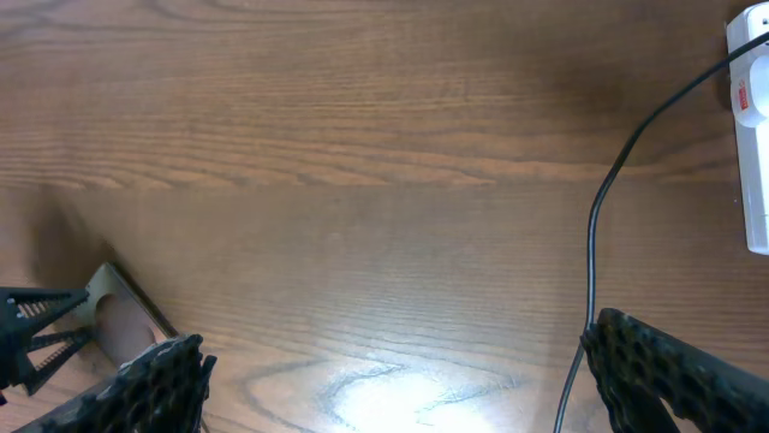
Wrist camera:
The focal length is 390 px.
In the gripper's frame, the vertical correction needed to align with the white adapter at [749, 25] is 8 centimeters up.
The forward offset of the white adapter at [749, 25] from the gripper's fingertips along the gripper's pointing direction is 28 centimeters.
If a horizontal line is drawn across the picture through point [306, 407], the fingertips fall above it.
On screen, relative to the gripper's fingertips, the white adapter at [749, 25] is higher.
